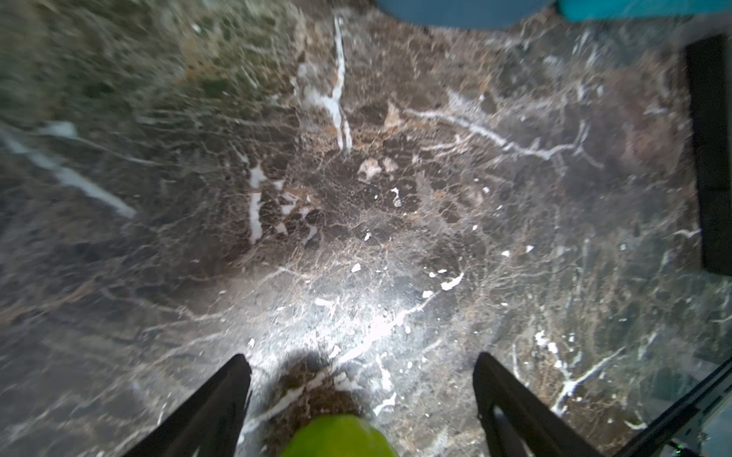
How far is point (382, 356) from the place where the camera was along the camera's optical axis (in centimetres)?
17.5

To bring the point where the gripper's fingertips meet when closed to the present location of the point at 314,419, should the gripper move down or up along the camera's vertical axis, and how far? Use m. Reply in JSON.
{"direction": "down", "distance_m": 0.065}

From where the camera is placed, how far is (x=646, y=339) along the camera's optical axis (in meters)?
0.310

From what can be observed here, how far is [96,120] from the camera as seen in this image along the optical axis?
0.371 feet

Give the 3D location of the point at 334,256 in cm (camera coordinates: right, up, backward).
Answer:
(-1.5, -2.0, -15.8)

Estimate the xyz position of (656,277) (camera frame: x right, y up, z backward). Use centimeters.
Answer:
(35.9, -6.3, -30.9)

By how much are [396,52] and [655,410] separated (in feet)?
1.680

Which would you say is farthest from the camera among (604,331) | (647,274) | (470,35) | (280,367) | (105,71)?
(647,274)

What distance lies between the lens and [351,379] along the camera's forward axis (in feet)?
0.549

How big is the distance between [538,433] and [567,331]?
0.833ft

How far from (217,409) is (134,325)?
8.1cm

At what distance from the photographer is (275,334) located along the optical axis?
0.147 metres

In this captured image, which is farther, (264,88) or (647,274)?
(647,274)

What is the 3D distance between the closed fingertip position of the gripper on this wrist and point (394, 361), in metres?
0.096

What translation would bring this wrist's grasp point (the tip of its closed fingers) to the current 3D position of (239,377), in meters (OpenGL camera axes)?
(-0.042, 0.000, 0.006)

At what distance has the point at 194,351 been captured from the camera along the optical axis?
0.133m

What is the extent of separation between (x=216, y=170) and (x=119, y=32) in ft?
0.218

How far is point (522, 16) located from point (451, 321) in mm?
203

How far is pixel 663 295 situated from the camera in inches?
12.53

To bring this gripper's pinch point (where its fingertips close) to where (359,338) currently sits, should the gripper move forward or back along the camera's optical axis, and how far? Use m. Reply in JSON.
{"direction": "forward", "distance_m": 0.072}

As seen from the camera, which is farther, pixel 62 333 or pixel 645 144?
pixel 645 144

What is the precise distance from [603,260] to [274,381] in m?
0.329

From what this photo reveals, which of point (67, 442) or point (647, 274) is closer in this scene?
point (67, 442)

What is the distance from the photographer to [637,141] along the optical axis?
276 mm

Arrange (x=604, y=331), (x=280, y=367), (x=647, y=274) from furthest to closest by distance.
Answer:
(x=647, y=274), (x=604, y=331), (x=280, y=367)

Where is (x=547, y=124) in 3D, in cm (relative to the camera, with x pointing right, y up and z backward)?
(16.3, 7.9, -22.2)

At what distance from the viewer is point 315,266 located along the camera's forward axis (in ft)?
0.505
